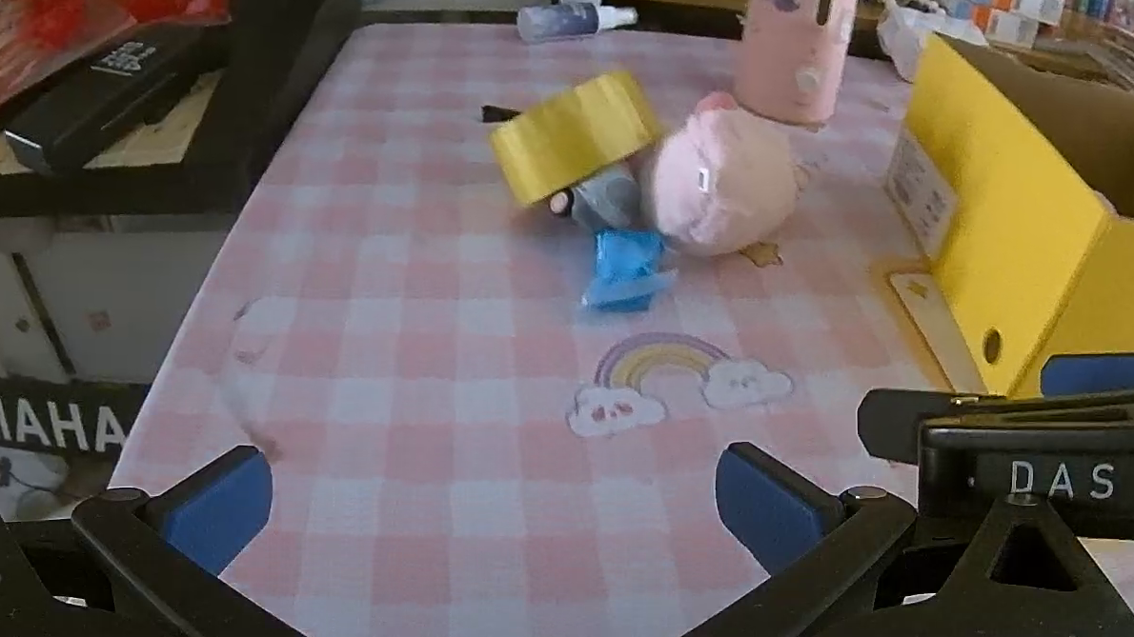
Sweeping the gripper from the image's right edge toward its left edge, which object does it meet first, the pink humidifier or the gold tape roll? the pink humidifier
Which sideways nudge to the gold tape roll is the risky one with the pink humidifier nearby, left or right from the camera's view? right
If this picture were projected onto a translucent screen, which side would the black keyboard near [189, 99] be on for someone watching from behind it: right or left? right
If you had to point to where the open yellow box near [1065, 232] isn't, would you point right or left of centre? left
